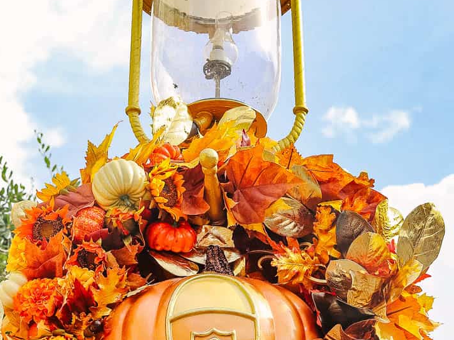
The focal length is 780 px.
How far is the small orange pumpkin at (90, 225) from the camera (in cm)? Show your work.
Edges: (88, 207), (88, 240)
Real size ≈ 5.8 cm
Size in pixels = 240 − 207 = 33 px
Distance from the camera = focal length × real size ÷ size in pixels = 780 × 5.8 ÷ 33 = 137.1 cm
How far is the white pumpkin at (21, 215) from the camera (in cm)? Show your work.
Edges: (33, 201), (13, 226)
Real size ≈ 6.2 cm
Size in pixels = √((33 − 13)² + (226 − 201)²) = 32 px
Distance from the camera = focal length × real size ÷ size in pixels = 780 × 6.2 ÷ 32 = 151.1 cm
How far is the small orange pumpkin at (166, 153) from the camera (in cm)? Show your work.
Edges: (148, 159), (180, 151)
Real size ≈ 6.1 cm
Size in pixels = √((180 − 148)² + (159 − 151)²) = 33 px
Distance from the camera = focal length × real size ÷ size in pixels = 780 × 6.1 ÷ 33 = 144.2 cm
